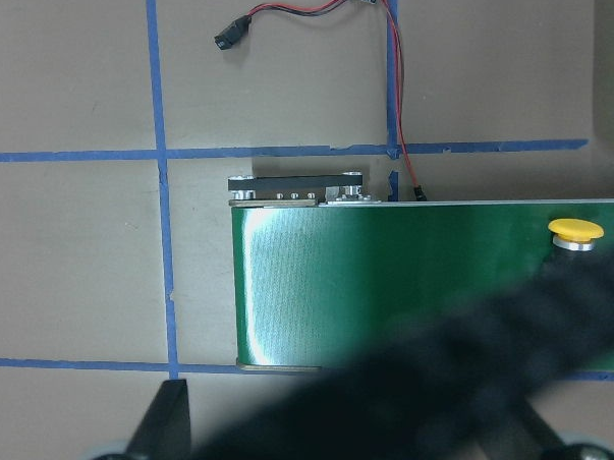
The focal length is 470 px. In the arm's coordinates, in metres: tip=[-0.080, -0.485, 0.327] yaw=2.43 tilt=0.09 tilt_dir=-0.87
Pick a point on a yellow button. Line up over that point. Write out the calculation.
Yellow button: pixel (571, 230)
Where the gripper would land: (333, 251)
Gap right in the picture ≈ 0.197 m
Gap up in the picture ≈ 0.018 m
Picture right, in the arm's axes = (cos(yaw), sin(yaw)) = (cos(2.43), sin(2.43)) = (-0.757, 0.653)
Picture up, in the arm's axes = (-sin(yaw), cos(yaw)) = (-0.653, -0.757)
Move = gap right * picture right + gap up * picture up = 0.197 * (-0.757, 0.653) + 0.018 * (-0.653, -0.757) = (-0.161, 0.115) m
Target = tip + move = (-0.080, -0.485) + (-0.161, 0.115) = (-0.241, -0.370) m
Distance to move = sqrt((-0.161)^2 + 0.115^2) = 0.198 m
Lined up already (within 0.02 m)? 0.198 >= 0.02, so no
